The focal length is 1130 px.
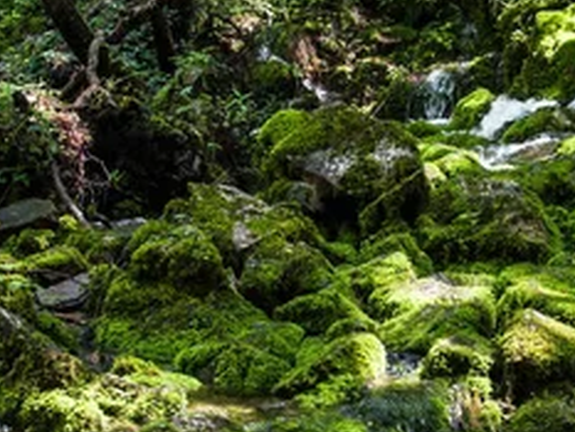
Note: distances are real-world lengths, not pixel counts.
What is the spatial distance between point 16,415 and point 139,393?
2.26 ft

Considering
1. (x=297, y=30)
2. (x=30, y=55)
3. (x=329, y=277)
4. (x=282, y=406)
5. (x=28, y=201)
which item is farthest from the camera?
(x=297, y=30)

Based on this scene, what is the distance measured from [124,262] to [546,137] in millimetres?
5111

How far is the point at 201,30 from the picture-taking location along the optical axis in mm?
15040

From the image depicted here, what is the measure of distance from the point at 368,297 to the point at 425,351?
108 cm

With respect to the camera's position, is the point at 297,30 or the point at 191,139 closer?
the point at 191,139

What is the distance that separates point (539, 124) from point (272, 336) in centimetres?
559

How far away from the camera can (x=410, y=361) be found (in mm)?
7128

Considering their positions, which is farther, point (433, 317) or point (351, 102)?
point (351, 102)

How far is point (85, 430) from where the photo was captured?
6.37 metres

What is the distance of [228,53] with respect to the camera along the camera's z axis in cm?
1480

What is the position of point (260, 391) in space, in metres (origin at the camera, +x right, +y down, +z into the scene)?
(-0.16, 1.07, 6.96)

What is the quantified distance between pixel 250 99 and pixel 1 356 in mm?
7197

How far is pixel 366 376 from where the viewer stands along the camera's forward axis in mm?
6815

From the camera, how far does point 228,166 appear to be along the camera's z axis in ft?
37.9

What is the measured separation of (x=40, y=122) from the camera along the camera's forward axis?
9.87 m

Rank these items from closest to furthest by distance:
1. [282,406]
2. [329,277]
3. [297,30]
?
[282,406]
[329,277]
[297,30]

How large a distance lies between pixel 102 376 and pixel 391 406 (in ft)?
5.65

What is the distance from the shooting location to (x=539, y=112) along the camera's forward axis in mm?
12242

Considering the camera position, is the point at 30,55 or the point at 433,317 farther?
the point at 30,55

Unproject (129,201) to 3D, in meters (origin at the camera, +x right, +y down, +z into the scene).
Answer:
(-1.44, -0.13, 10.59)

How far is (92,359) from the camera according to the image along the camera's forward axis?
7.50 m

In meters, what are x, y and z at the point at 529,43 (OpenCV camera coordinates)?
(2.94, -2.10, 13.62)
